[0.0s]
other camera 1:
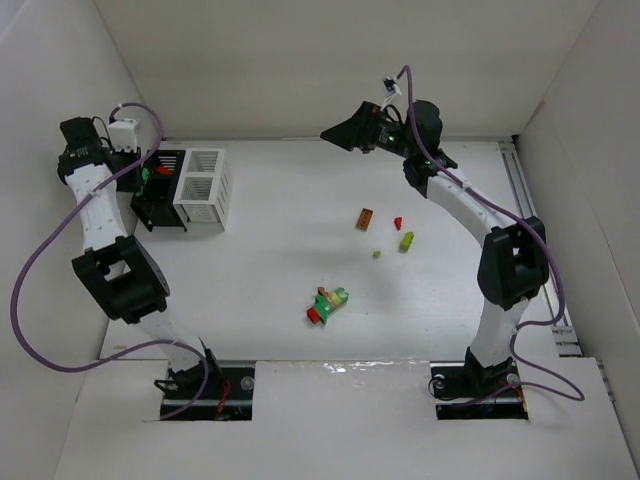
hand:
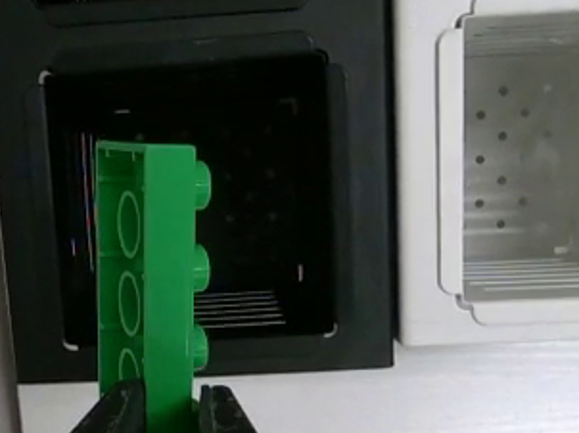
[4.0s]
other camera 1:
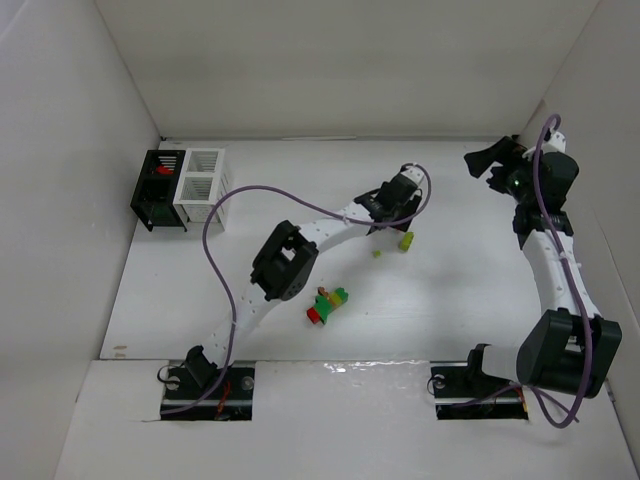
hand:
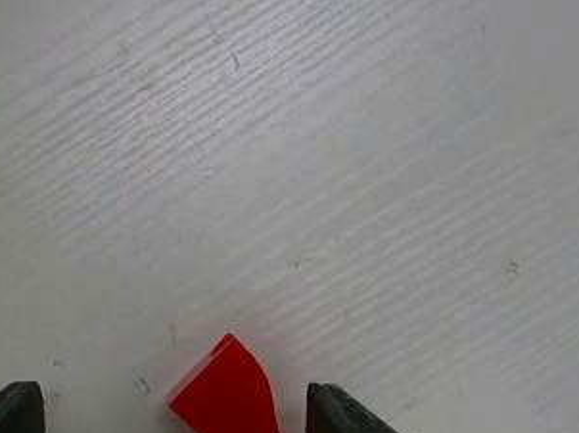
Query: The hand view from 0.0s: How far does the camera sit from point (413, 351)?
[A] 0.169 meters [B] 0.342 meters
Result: B
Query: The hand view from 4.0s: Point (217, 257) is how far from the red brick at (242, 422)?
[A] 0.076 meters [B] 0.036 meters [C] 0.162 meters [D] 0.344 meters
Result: B
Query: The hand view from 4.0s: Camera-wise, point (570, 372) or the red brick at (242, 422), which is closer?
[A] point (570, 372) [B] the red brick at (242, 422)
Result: B
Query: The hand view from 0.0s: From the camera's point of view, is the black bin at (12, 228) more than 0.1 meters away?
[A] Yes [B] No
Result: A
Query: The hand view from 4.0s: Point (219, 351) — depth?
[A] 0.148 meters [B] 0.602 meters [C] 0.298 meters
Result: A
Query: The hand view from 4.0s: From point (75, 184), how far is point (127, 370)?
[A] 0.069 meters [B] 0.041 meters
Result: B
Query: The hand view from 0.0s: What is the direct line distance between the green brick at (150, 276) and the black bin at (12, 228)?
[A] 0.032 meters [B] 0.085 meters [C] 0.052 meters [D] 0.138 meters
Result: B
